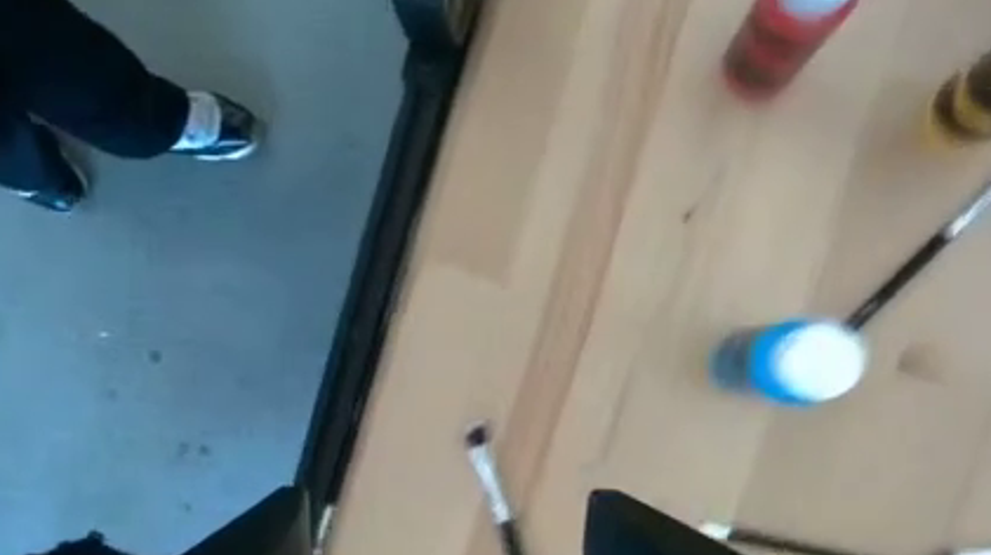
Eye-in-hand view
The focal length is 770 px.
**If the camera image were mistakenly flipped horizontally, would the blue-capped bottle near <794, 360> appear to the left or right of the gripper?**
Left.

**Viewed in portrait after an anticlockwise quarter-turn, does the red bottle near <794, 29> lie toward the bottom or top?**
Top.

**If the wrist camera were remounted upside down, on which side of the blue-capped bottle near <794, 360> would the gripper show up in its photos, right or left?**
Right.

